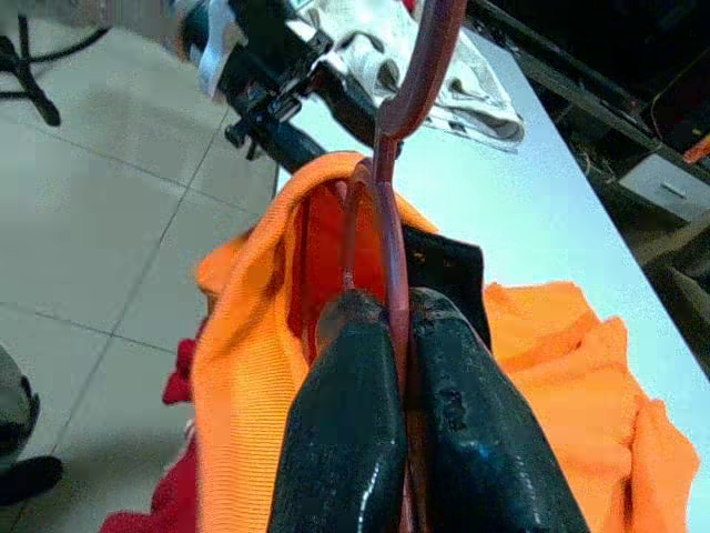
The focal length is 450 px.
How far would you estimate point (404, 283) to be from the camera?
0.273 ft

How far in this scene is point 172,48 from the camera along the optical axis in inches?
10.54

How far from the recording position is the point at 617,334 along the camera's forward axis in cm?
57.0

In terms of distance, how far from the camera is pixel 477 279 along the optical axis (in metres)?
0.170

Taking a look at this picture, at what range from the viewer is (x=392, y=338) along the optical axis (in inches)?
3.05

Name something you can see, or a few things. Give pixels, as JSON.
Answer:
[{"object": "wire", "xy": [394, 255]}]

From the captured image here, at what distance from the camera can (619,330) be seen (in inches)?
22.72

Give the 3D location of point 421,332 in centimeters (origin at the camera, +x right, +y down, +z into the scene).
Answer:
(1.1, 1.2, 7.3)

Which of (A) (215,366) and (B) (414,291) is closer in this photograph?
(B) (414,291)

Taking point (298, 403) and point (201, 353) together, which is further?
point (201, 353)

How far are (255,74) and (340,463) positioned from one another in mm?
232

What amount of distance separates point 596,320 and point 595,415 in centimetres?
19.2

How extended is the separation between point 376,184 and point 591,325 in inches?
23.64

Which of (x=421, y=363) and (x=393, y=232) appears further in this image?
(x=393, y=232)

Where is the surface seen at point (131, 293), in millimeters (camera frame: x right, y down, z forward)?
(-529, 76, 1056)

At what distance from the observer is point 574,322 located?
0.578m

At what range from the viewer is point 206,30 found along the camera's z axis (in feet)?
0.797

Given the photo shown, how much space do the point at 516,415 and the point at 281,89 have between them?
0.223 meters
